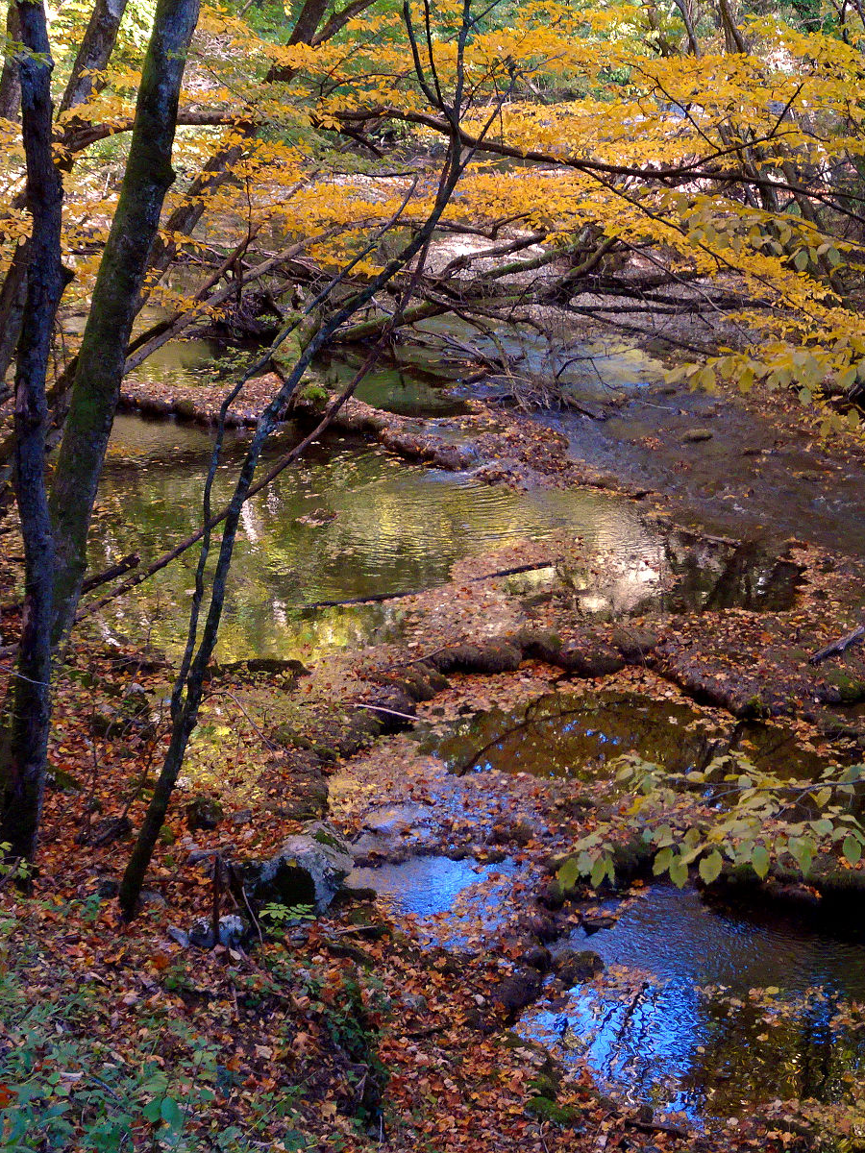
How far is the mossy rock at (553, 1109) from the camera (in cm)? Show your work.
Endpoints: (525, 1103), (580, 1121)
Actual span ≈ 29.8 cm
Span in pixels = √((580 - 525)² + (1121 - 1103)²) = 58 px
Focal length ≈ 1600 px
Depth = focal length × actual span / span in pixels = 1600 × 29.8 / 58 = 822.1 cm
